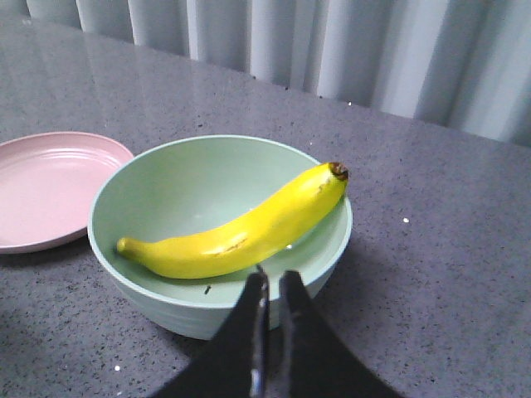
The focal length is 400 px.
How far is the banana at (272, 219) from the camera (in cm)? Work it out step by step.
Actual size ≈ 16.6 cm
Opposite edges: (145, 266), (343, 193)
Size in pixels = √((343 − 145)² + (266 − 193)²) = 211 px
Depth = focal length × actual size ÷ size in pixels = 400 × 16.6 ÷ 211 = 31.5 cm
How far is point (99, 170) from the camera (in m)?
0.480
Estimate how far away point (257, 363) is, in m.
0.072
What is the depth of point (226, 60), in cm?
75.5
